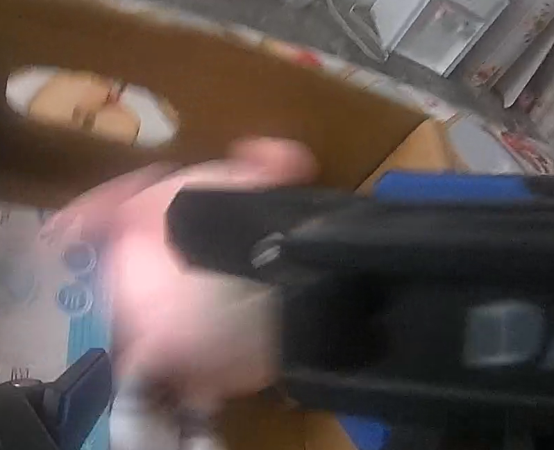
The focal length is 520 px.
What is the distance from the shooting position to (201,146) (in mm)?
231

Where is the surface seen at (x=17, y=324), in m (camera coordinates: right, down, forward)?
(-0.101, 0.039, 0.183)

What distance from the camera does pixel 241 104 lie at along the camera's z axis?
0.707ft

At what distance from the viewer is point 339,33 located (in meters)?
1.487

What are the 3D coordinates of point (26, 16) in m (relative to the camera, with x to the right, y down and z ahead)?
(-0.095, -0.082, 0.173)

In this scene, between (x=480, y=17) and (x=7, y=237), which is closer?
(x=7, y=237)

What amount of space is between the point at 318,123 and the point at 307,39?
1263 millimetres

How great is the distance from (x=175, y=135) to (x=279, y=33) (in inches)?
47.94

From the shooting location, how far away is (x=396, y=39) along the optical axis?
1528 millimetres

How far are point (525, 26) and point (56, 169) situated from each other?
1.678 m

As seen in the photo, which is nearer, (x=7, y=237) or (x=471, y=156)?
(x=7, y=237)

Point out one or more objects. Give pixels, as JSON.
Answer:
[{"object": "water dispenser", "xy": [443, 7]}]

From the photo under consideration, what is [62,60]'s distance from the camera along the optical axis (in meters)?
0.191

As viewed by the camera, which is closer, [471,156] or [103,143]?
[103,143]

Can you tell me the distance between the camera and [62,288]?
0.199 m

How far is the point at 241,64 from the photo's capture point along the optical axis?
0.201 metres

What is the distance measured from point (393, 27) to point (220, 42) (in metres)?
1.509

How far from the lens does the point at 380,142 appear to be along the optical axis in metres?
0.229
